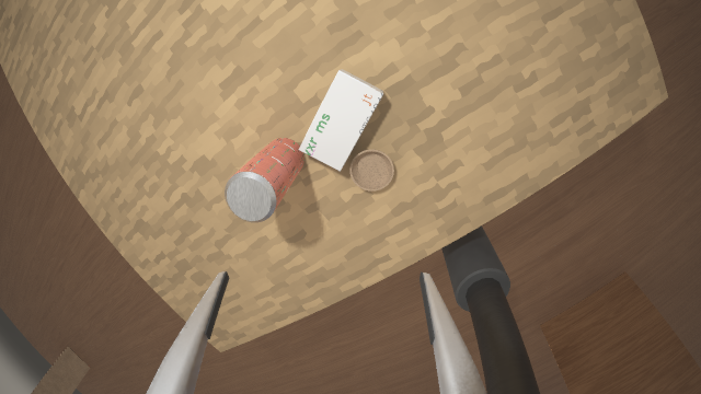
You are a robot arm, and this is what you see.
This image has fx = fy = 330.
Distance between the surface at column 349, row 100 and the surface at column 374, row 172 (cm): 11 centimetres
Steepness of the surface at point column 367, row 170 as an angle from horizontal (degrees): 0 degrees
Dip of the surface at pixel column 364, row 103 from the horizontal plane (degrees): 0 degrees
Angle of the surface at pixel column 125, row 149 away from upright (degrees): 90 degrees
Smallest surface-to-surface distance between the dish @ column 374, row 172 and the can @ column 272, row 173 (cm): 6 centimetres
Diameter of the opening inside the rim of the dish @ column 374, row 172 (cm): 5 centimetres
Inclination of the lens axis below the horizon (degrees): 65 degrees
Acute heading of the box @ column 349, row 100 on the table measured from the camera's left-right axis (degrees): 62 degrees
